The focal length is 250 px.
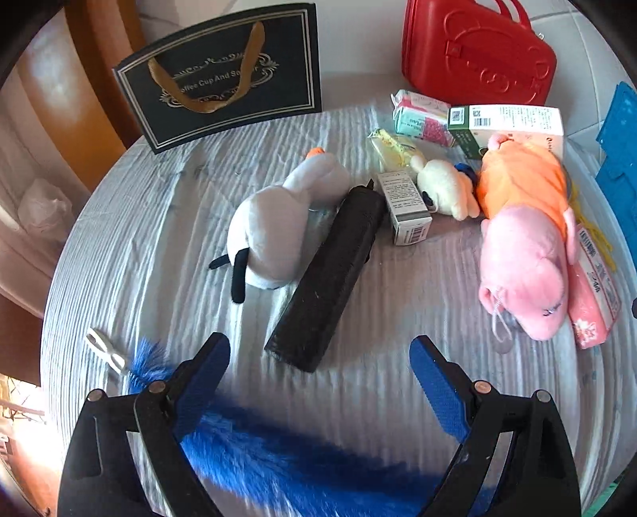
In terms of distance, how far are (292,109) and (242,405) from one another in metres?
0.360

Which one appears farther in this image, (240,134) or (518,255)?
(240,134)

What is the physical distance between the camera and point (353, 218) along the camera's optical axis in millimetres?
182

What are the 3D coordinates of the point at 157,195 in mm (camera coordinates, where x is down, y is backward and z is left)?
(-94, -252, 202)

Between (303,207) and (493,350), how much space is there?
185 millimetres

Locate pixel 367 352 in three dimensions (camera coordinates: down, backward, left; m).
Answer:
(0.058, -0.161, -0.035)

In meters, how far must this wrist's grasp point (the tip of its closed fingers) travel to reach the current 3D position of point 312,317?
0.023

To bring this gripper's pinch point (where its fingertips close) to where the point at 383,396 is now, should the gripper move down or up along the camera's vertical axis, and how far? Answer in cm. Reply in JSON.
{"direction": "down", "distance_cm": 5.2}

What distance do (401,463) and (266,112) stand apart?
1.372ft

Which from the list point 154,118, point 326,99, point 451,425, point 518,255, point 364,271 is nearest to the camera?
point 451,425

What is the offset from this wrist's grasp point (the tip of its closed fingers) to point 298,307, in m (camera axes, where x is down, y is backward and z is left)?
(-0.010, -0.025, 0.012)

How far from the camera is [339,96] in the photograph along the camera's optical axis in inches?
13.29

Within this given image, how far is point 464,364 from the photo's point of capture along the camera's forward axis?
0.149 m

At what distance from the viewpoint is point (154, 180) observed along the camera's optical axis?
26.8 centimetres

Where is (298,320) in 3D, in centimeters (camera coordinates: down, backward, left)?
(3.2, -15.2, 1.2)

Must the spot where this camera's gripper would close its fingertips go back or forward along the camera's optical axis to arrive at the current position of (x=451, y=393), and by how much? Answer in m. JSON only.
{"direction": "back", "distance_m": 0.061}

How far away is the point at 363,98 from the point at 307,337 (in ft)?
1.274

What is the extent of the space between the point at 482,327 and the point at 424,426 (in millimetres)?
90

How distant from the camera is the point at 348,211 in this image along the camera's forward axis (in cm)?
18.5

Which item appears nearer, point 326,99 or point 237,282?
point 237,282

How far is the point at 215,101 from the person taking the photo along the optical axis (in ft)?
0.822

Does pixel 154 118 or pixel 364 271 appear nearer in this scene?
pixel 364 271

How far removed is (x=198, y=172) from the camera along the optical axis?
26.2cm

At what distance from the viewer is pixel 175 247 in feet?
0.691

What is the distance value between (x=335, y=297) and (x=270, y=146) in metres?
0.216

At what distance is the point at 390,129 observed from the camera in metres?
0.282

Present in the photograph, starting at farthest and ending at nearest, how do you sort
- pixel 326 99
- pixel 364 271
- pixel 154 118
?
pixel 326 99 → pixel 154 118 → pixel 364 271
